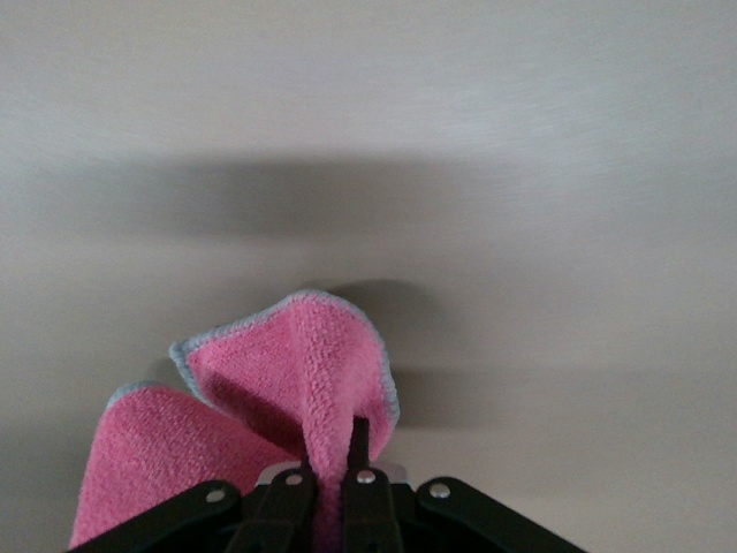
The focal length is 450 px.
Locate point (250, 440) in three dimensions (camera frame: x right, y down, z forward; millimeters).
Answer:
(-41, 56, 152)

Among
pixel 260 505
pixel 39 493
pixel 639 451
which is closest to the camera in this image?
pixel 260 505

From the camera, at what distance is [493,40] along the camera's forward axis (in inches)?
5.95

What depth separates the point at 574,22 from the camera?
0.15 meters

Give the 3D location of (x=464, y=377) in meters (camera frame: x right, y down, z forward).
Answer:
(0.038, 0.040, 0.181)

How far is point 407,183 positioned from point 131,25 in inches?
4.47

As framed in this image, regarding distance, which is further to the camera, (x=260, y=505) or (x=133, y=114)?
(x=133, y=114)

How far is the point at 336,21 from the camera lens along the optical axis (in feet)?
0.50

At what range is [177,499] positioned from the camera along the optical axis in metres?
0.11

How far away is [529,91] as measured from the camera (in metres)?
0.15

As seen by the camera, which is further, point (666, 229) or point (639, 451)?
point (639, 451)

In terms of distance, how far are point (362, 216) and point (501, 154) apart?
55mm

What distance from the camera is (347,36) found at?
154mm

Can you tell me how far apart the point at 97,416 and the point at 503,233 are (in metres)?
0.19

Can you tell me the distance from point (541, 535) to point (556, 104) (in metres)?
0.13

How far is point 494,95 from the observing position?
155mm

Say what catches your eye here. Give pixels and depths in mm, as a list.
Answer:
- cloth (275, 425): 162 mm

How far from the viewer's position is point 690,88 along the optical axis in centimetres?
15.0
